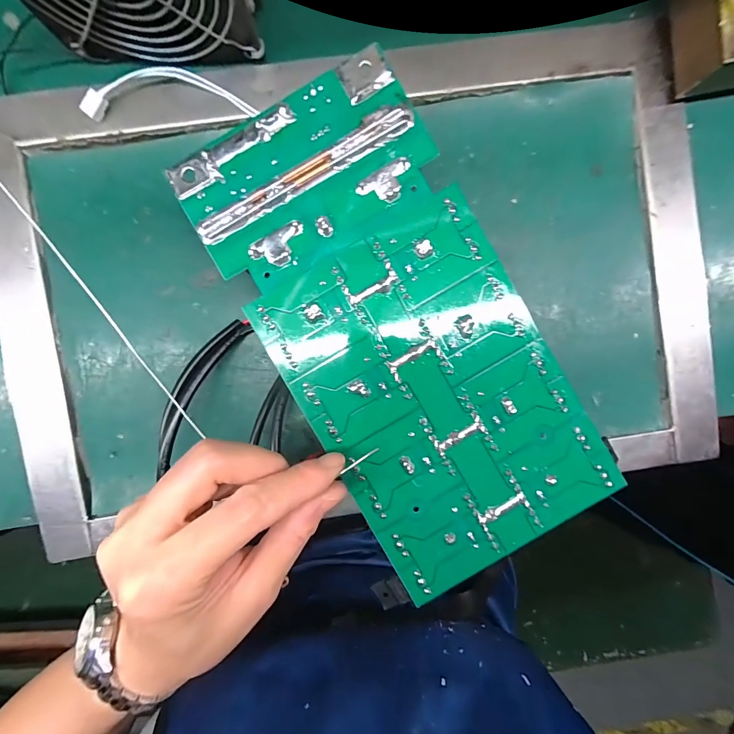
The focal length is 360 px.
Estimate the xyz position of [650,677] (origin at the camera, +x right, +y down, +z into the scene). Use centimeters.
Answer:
(87.6, 95.9, 110.5)

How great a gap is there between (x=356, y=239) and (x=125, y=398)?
7.42 inches

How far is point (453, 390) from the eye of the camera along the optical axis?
18.8 cm

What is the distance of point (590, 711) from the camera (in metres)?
1.14

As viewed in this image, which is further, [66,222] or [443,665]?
[66,222]

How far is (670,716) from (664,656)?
6.43 inches

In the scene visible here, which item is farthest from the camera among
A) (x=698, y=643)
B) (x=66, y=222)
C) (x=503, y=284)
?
(x=698, y=643)

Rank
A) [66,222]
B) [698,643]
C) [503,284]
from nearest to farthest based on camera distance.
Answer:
[503,284] < [66,222] < [698,643]

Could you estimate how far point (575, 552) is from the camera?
3.670 feet

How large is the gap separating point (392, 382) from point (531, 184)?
17.4 cm

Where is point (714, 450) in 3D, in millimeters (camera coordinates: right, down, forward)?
(237, 57, 243)

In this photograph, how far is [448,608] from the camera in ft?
0.93

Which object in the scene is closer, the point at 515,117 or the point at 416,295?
the point at 416,295

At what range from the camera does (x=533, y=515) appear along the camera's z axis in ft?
0.62

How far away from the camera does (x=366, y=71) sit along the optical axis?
18.3 cm

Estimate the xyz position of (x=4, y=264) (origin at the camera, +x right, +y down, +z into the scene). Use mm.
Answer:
(-232, -66, 231)

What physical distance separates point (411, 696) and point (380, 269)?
20.9 cm

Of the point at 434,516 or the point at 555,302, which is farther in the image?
the point at 555,302

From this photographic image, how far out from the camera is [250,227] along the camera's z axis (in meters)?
0.19

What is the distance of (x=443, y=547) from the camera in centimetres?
18.9

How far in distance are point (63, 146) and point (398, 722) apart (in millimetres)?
371

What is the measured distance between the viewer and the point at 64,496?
235 millimetres

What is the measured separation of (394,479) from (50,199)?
0.28 meters
